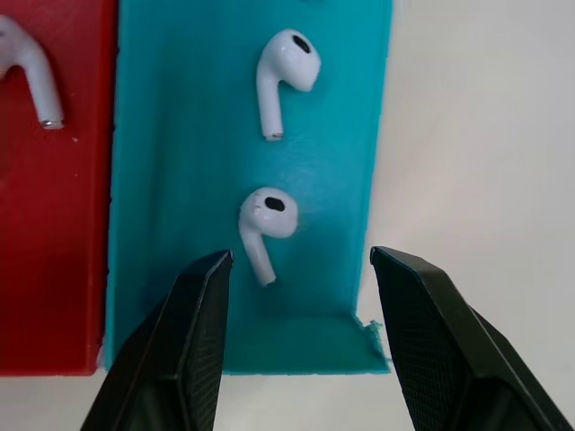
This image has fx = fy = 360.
- how far away is the earbud at pixel (x=260, y=221) from the camera in this shot
Measure in millimetres. Roughly is fine. Don't use digits.
- One hundred sixteen millimetres
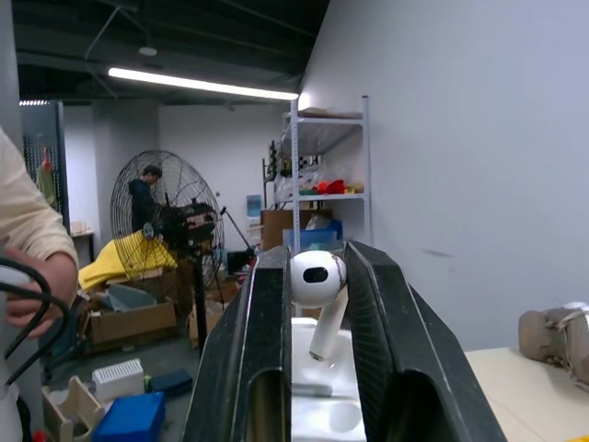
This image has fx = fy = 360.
- how far away is the surface at (x=247, y=291) from the camera in this shot
Measure in millimetres. Roughly is fine. Don't use digits.
- Seventy-two millimetres
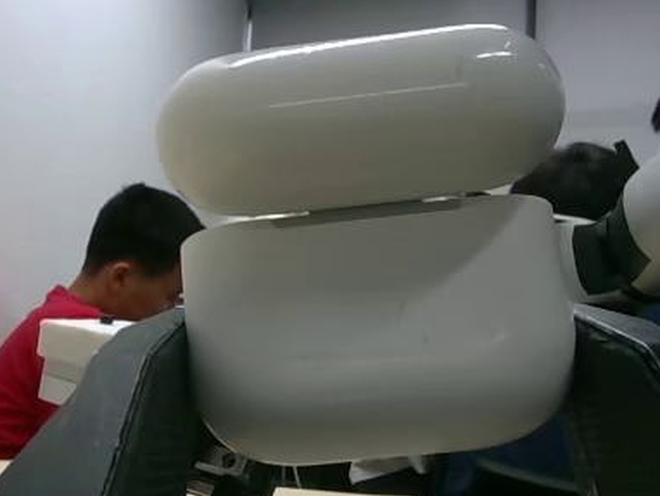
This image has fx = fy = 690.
- how far away is the case at pixel (x=386, y=308) from the camera in this shot
Measure in millimetres. Roughly is fine. Don't use digits.
- Eighty-eight millimetres
